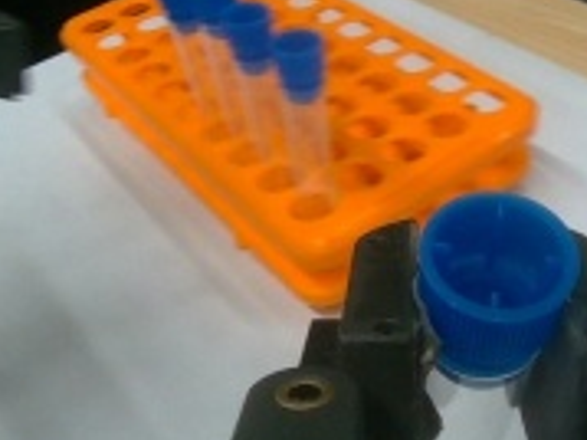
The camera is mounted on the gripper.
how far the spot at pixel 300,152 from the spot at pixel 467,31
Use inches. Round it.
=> 9 inches
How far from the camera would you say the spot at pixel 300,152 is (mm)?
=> 244 millimeters
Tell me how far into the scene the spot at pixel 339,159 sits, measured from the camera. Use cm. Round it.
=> 29 centimeters
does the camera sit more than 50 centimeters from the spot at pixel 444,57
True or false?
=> False
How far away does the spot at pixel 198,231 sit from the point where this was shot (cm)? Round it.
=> 34 centimeters
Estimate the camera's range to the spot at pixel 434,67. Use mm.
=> 319 millimeters
